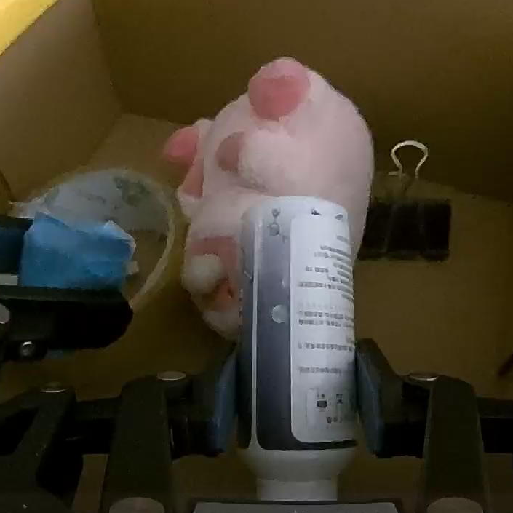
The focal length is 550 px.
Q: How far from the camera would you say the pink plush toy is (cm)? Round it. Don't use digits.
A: Nineteen centimetres
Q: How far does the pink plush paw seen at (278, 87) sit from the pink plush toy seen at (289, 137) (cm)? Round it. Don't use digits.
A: Two centimetres
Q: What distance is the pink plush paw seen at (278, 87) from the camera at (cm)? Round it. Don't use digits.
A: Eighteen centimetres
